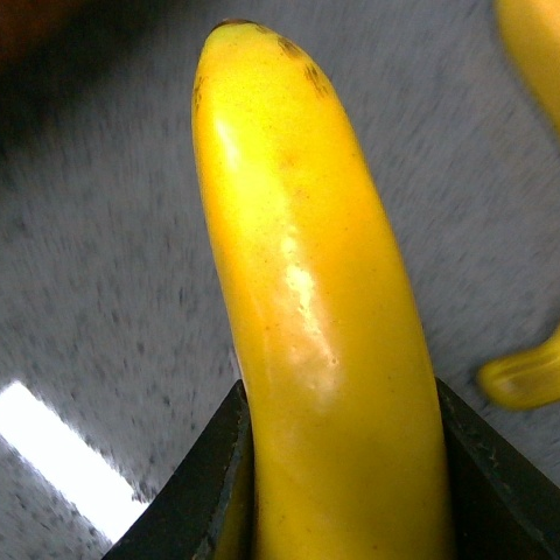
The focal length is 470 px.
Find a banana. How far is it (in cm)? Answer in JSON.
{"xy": [351, 484], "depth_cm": 7.0}
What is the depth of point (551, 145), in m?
0.201
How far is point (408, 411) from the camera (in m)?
0.074
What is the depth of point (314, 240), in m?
0.076
